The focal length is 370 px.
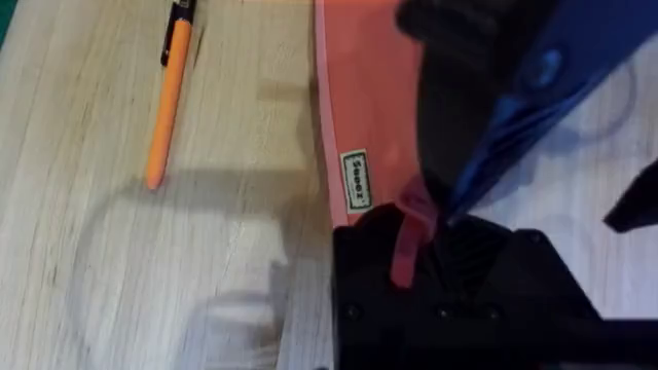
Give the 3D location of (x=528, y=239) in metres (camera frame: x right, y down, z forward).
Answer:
(0.082, 0.021, 0.151)

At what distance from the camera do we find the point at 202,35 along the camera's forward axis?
26.0 cm

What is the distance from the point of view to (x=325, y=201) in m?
0.262

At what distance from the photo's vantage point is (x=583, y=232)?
11.41 inches

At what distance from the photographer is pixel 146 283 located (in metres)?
0.240

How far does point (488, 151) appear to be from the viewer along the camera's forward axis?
3.88 inches

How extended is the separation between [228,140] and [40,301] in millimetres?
152

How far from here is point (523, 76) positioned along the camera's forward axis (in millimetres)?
74

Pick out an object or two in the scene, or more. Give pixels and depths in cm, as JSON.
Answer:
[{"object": "orange pen", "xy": [166, 95], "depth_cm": 24.6}]

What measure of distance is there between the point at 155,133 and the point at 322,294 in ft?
0.503

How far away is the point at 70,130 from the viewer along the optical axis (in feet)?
0.794

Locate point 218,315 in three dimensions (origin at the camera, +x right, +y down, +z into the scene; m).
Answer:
(-0.070, 0.082, 0.244)

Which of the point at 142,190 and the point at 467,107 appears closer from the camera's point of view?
the point at 467,107

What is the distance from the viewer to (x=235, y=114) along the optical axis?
0.258 m

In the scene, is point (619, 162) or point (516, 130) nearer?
point (516, 130)

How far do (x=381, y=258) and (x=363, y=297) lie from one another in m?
0.021

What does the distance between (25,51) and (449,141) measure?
0.910 feet

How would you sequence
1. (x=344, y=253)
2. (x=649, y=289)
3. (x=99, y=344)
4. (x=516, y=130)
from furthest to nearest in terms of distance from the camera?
(x=649, y=289), (x=99, y=344), (x=344, y=253), (x=516, y=130)
